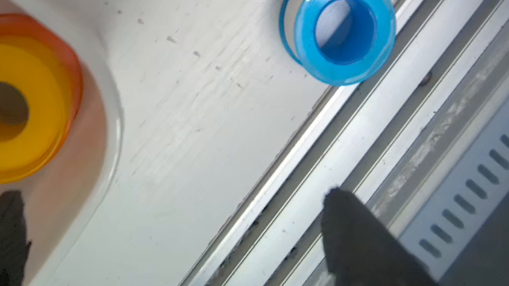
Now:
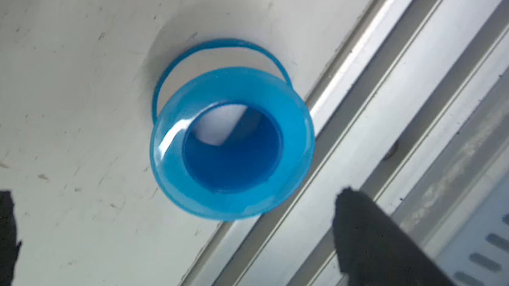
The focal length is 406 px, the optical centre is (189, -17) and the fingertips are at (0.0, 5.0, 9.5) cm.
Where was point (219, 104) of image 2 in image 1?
out of view
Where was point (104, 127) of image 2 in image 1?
[245, 21]
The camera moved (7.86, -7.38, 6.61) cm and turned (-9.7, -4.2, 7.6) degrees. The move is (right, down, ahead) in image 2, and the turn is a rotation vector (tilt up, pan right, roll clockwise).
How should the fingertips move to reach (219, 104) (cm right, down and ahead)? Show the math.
Same point in image 1: out of view, so can't triangulate
Depth: about 12.6 cm
Right of the camera: about 0.9 cm
Down from the camera: about 3.5 cm
Offset = (right, down, depth) - fingertips = (0.9, 3.5, 12.6) - (0.0, 5.0, 9.5) = (0.9, -1.5, 3.1) cm
Would closing now pinch that exact spot? no
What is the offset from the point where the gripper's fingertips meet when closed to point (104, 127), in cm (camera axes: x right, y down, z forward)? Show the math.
Same point in image 1: (245, 21)
Lens distortion: small
With the camera's turn undone = (245, 21) rotated by (9.7, 4.2, -7.6) degrees = (276, -58)
Parallax in y = -58 - 127 = -185 px
Pixels from centre = -58 - (-17) = -41 px
Depth = (focal length * move down - pixels from centre * move ahead) / parallax = (406 * (-7.38) - (-41) * 6.61) / (-185) = (-2996.28 - (-271.01)) / (-185) = -2725.27 / (-185) = 14.7 cm
Right of the camera: about -3.1 cm
Down from the camera: about 4.9 cm
Offset = (right, down, depth) - fingertips = (-3.1, 4.9, 14.7) - (0.0, 5.0, 9.5) = (-3.1, -0.1, 5.2) cm
Would closing now pinch that exact spot? no
